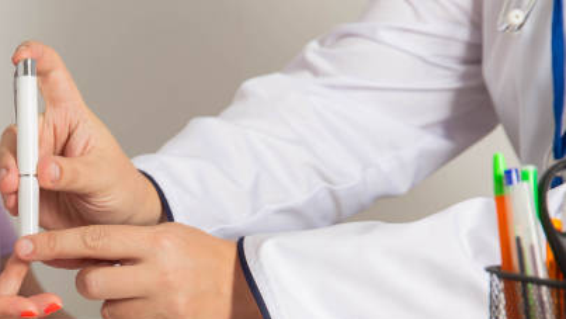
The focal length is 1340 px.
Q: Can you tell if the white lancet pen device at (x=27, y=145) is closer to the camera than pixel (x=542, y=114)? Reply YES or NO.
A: YES.
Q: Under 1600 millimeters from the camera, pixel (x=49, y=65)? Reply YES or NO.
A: YES.
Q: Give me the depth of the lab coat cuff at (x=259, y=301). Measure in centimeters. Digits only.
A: 89.2
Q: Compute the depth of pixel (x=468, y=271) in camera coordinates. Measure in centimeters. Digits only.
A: 87.7
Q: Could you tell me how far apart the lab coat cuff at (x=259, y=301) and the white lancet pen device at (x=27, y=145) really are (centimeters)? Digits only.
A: 19.2
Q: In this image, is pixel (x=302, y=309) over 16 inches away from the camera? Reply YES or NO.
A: YES.
